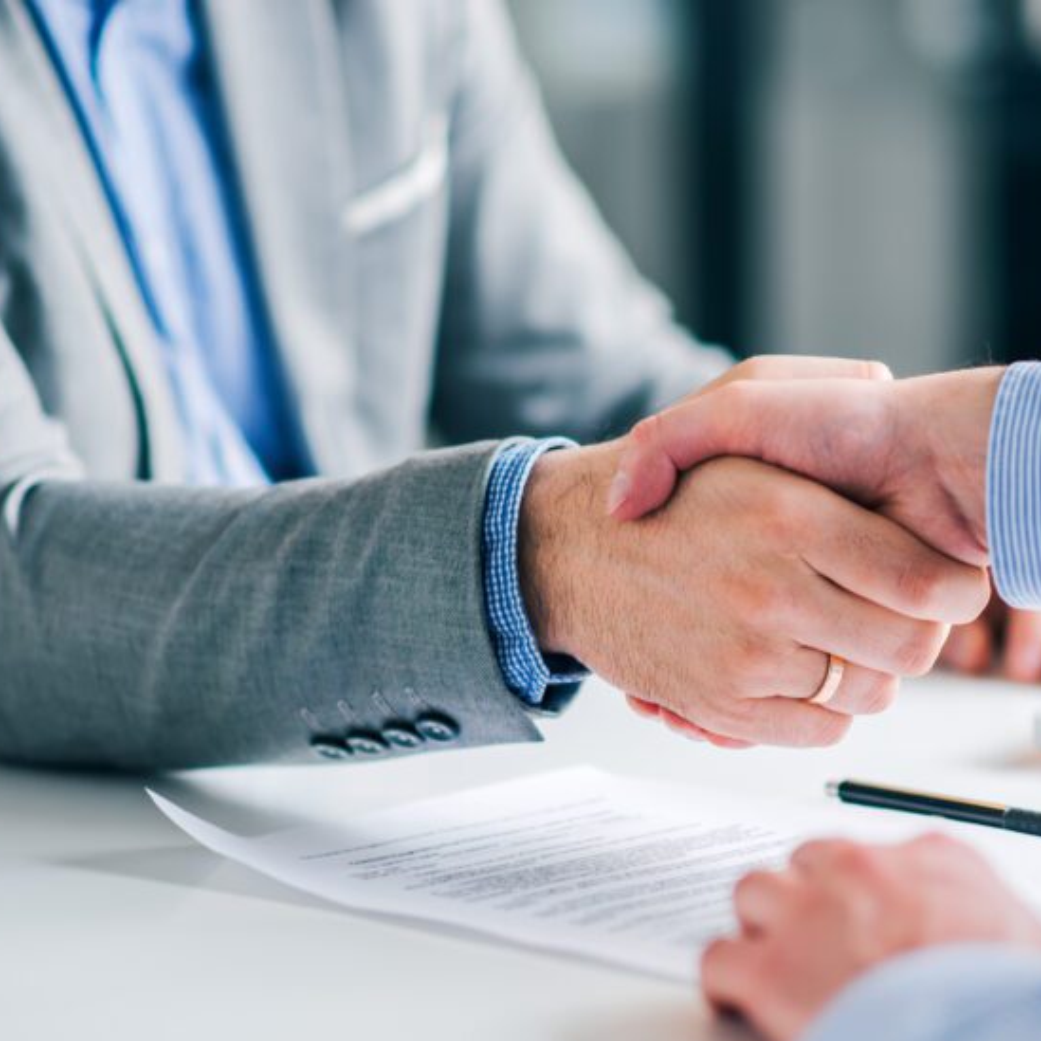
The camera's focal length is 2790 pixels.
The distance from the black pen at (x=977, y=814) to the document at (x=638, y=869) is 0.117 m.
The real-world distance between the shirt cuff at (x=507, y=586) and the spot at (x=677, y=529) is approximately 0.058 m.
Of the spot at (x=346, y=171) and the document, the camera is closer to the document.
The distance from the camera to the black pen is 0.881 m.
In this image, the depth of the shirt cuff at (x=507, y=586) is roughly 0.886 m.
